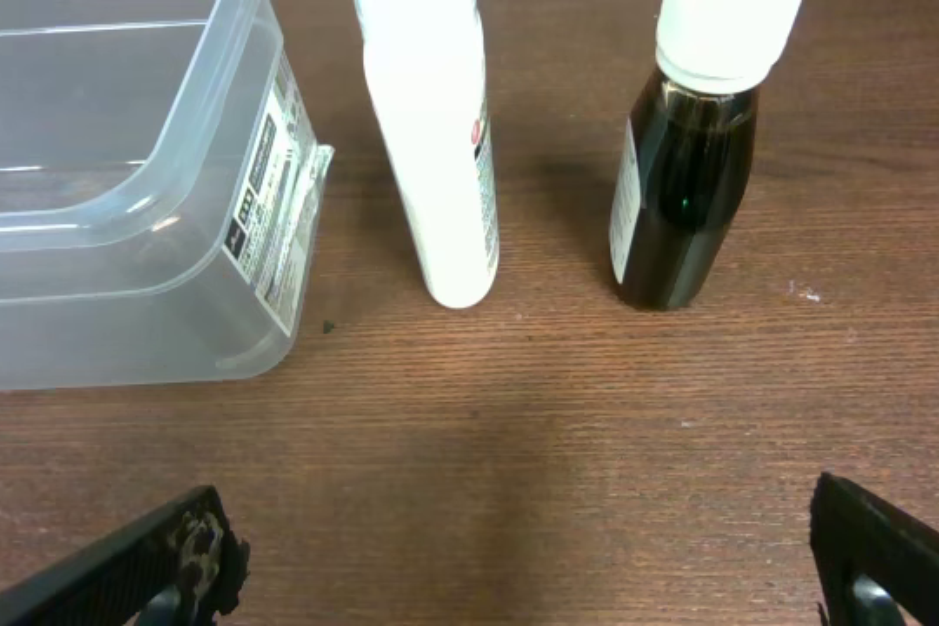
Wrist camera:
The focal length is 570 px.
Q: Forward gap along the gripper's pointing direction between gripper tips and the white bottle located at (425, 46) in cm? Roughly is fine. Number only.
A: 7
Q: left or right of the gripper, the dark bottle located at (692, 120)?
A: right
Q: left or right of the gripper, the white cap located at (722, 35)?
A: right
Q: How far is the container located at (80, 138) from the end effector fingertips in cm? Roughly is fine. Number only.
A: 27
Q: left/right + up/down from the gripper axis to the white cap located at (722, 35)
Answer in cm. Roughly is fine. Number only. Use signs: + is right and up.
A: +5, +8
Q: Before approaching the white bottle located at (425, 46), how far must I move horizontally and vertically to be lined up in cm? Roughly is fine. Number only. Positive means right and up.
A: -2, +7
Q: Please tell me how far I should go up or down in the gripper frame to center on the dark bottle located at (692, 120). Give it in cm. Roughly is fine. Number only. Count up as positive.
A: +6
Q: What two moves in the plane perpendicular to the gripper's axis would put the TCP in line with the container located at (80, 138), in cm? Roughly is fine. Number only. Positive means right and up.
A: -19, +4
